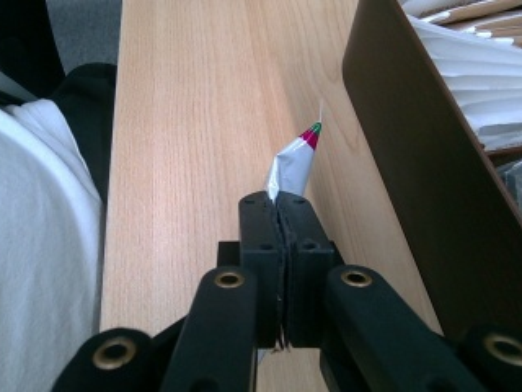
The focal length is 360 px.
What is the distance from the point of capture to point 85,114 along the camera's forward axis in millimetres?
256

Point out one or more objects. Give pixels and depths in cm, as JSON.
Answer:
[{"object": "small silver sachet", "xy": [294, 164], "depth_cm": 13.5}]

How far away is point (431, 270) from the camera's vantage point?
14.5 cm

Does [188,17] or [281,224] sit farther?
[188,17]

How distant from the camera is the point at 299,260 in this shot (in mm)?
79

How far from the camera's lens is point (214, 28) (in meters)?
0.227

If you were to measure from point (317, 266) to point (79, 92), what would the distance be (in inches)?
10.35

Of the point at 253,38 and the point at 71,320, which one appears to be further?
the point at 253,38

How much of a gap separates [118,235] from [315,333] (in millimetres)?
112

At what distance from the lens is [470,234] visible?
0.119 metres

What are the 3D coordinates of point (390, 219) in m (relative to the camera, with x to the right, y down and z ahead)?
(0.060, 0.011, 0.167)

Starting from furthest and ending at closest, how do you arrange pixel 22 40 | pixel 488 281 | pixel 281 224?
pixel 22 40
pixel 488 281
pixel 281 224

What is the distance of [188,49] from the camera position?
0.712 feet

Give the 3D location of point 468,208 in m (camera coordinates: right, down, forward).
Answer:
(0.067, 0.004, 0.118)

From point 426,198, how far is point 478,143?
35mm

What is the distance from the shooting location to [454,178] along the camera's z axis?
122 millimetres

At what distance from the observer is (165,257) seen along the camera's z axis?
15.6 cm

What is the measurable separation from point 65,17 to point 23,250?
129.2 centimetres
